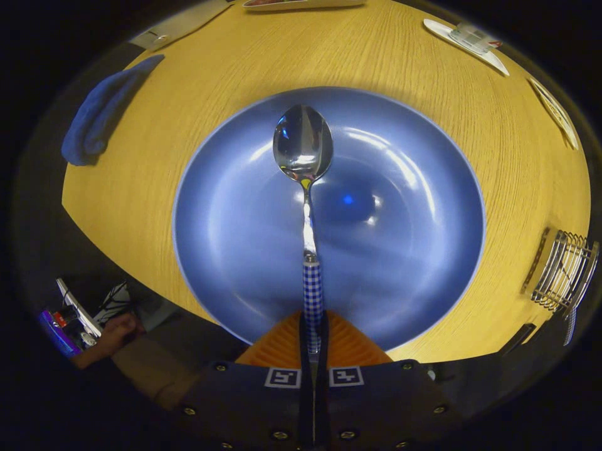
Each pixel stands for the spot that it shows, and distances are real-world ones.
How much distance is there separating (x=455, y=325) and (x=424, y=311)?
0.08m

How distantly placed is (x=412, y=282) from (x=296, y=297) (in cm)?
8.6

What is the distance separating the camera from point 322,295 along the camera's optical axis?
0.418ft

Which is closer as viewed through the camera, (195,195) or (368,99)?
(368,99)

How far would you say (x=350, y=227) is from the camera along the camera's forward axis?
132 mm

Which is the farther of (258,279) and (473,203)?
(258,279)

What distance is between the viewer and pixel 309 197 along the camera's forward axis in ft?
0.41

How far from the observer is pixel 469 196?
9.9 centimetres

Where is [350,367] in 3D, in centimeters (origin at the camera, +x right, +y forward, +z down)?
(1.8, 6.1, 6.4)

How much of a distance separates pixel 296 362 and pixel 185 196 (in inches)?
5.03

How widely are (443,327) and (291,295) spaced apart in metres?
0.15

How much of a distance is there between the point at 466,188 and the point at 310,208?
4.14 inches

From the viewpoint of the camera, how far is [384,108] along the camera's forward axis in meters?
0.10

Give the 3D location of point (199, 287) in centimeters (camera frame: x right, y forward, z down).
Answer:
(-7.4, 12.9, 5.0)

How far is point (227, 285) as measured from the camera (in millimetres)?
143

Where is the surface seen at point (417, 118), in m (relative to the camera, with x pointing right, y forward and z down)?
(0.074, 0.100, -0.082)

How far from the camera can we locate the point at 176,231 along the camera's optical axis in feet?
0.40

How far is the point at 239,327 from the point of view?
0.422 ft

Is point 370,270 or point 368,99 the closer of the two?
point 368,99

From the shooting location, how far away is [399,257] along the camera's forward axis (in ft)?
0.42

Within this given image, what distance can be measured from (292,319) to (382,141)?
0.483 feet
